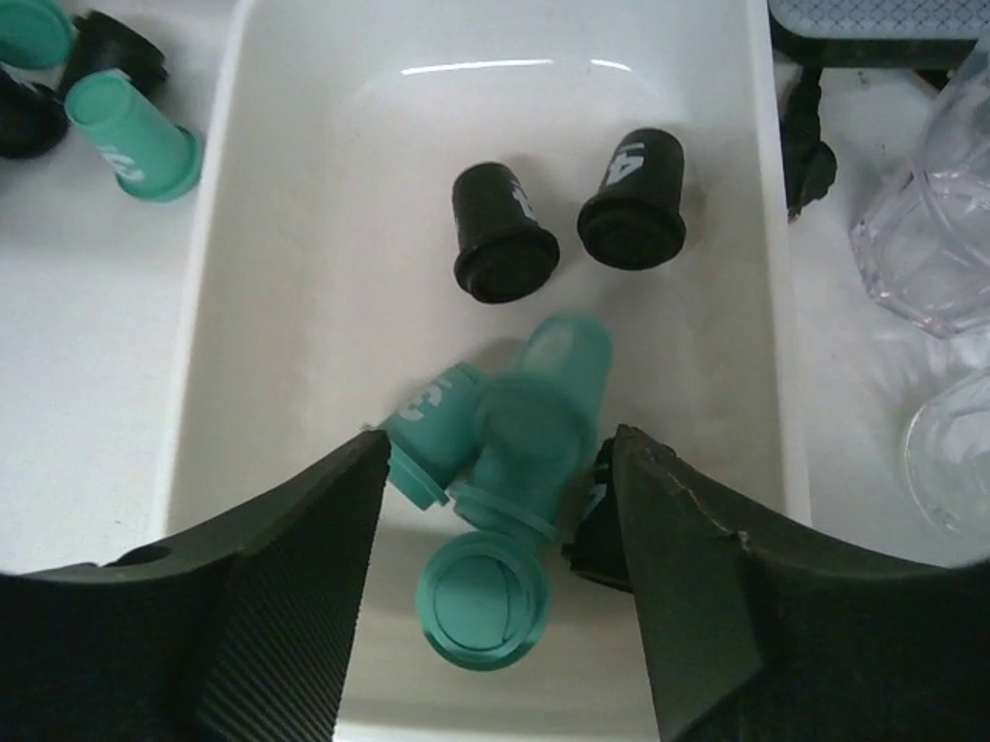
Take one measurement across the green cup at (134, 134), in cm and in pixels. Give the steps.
Actual size ≈ 2.8 cm
Endpoints: (110, 164), (156, 109)
Size in the image = √((156 − 110)² + (164 − 109)²) = 72 px
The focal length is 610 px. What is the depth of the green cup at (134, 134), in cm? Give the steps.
Depth = focal length × actual size ÷ size in the image = 610 × 2.8 ÷ 72 = 23.7 cm
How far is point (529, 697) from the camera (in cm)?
15.0
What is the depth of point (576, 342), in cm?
19.0
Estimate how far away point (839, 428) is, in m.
0.205
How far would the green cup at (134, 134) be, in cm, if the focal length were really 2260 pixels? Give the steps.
Depth = focal length × actual size ÷ size in the image = 2260 × 2.8 ÷ 72 = 87.9 cm
